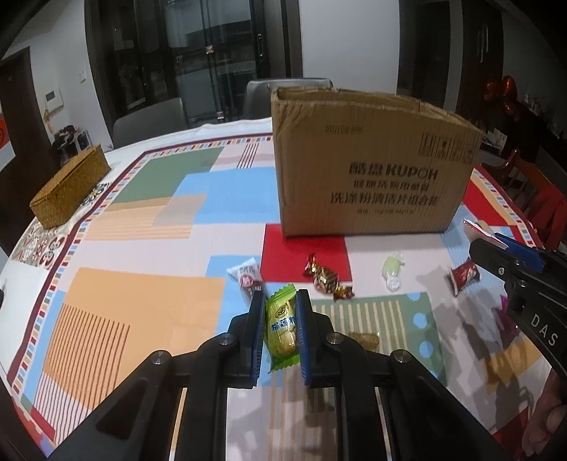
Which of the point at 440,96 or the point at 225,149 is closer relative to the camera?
the point at 225,149

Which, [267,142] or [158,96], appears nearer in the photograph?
[267,142]

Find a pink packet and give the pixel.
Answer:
(505, 316)

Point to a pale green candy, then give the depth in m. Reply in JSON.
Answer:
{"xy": [391, 269], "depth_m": 0.213}

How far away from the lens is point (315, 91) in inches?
10.51

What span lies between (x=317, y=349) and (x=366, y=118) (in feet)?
0.572

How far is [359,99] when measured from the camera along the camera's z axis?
269 mm

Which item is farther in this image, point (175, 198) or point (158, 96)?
point (158, 96)

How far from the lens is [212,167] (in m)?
0.414

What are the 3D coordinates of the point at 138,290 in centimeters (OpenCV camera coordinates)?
(-17.4, 7.0, 21.8)

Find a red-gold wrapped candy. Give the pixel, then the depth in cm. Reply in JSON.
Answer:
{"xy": [327, 278], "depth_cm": 20.3}

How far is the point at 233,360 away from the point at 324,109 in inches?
7.02

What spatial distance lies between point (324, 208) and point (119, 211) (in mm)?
373

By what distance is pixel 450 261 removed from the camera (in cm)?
22.3

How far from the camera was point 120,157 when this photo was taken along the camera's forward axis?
0.579 meters

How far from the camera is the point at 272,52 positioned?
3.485ft

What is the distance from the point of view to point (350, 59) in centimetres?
98.0

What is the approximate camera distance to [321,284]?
0.204 m

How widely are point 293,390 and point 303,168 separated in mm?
193

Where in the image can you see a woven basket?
[69,186]

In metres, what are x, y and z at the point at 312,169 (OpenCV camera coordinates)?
(0.027, -0.056, 0.198)

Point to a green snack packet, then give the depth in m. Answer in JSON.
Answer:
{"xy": [281, 329], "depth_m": 0.105}

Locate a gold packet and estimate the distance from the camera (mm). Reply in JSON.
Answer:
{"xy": [365, 337], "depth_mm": 167}
